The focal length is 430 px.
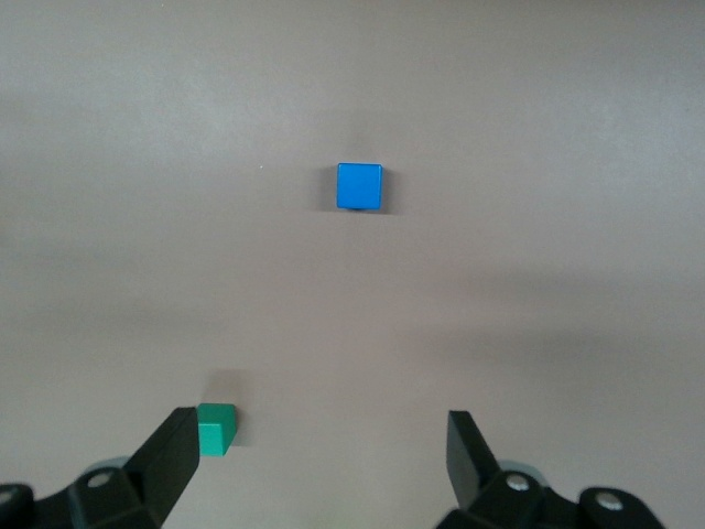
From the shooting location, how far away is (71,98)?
0.520 meters

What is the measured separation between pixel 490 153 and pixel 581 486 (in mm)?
477

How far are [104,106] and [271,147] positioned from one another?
21.3 centimetres

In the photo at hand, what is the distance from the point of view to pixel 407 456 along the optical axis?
1.946 ft

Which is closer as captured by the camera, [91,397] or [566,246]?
[566,246]

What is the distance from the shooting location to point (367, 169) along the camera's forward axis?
470mm

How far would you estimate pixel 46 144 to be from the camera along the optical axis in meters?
0.534

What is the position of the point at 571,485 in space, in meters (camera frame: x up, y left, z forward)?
(-0.307, -0.302, 0.591)

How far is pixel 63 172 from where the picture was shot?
54.0 cm

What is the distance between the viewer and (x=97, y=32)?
502mm

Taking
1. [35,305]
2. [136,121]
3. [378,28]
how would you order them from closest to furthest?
[378,28] → [136,121] → [35,305]

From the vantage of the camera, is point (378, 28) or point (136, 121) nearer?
point (378, 28)

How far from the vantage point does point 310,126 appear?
0.513m

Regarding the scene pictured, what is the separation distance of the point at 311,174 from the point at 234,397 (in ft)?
1.058

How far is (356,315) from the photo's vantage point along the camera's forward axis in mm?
560

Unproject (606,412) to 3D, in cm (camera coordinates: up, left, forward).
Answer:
(-19.8, -33.9, 57.0)

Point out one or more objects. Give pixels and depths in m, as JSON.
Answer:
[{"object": "table", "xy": [321, 456], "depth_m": 0.601}]

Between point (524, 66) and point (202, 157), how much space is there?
1.309 ft
